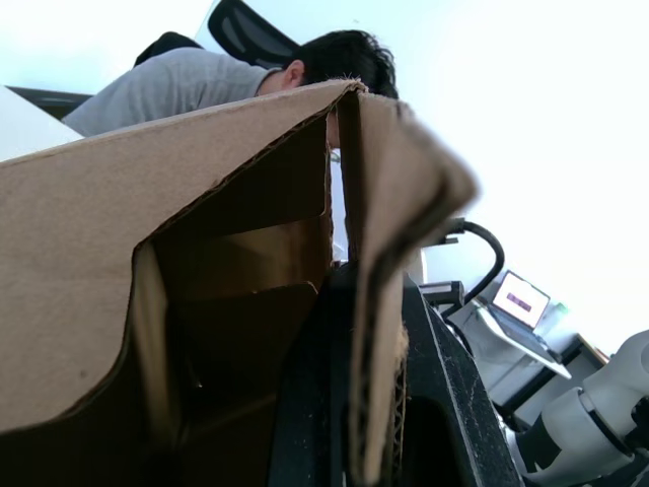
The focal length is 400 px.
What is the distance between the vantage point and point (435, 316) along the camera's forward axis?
7.2 centimetres

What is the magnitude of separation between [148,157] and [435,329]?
2.13 inches

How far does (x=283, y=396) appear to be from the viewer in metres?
0.062

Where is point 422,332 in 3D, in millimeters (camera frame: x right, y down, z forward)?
(17, 15, 68)

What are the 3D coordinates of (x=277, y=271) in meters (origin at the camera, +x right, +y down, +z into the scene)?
(-0.016, 0.010, 0.133)

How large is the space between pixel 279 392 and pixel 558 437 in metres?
0.358

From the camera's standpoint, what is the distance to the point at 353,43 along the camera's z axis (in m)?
0.825

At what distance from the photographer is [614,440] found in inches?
11.77

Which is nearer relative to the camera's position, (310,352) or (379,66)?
(310,352)

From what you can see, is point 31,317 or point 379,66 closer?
point 31,317

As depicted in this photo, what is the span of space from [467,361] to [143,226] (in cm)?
5.5

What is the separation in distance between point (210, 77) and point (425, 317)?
883 millimetres

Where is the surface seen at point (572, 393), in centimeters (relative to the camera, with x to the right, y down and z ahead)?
(21.3, 12.9, 33.9)

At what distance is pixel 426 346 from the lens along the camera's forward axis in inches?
2.59

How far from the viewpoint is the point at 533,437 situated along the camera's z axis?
347 millimetres

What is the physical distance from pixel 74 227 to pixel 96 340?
0.055 feet

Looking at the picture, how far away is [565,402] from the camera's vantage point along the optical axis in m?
0.338

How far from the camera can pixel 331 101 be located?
6.2 centimetres

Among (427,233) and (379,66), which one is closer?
(427,233)

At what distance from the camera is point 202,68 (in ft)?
2.747
